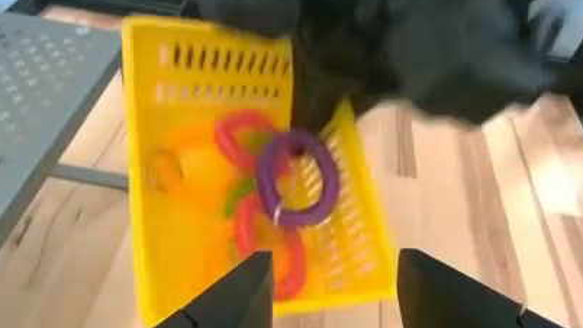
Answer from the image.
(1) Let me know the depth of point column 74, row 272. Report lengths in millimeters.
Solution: Around 367 mm
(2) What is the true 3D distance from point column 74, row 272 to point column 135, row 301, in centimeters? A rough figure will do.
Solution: Around 6 cm
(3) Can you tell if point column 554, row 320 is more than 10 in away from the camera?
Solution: Yes
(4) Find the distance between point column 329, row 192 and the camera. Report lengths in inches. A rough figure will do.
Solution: Around 10 in
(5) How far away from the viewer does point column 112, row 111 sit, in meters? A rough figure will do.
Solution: Around 0.51 m
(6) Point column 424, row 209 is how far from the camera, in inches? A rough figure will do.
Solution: Around 18 in
